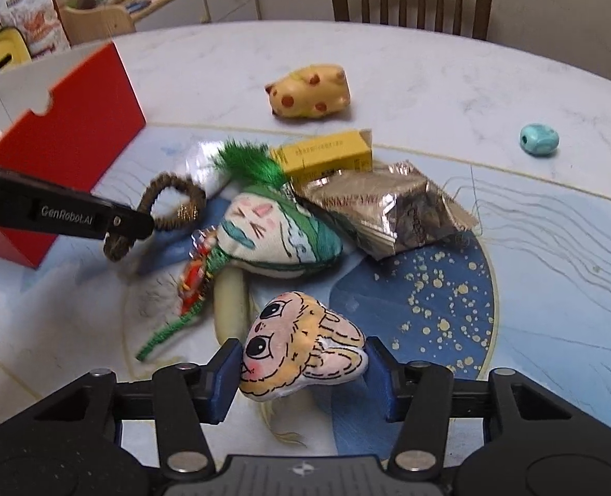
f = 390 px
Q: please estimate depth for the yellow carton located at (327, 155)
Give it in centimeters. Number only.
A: 27
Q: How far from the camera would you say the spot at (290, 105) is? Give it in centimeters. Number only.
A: 33
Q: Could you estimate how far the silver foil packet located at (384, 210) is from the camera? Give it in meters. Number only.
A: 0.21
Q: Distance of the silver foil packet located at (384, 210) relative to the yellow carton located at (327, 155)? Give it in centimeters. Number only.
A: 7
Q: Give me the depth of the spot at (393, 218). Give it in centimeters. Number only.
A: 21
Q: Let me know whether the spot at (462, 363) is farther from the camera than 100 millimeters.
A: yes
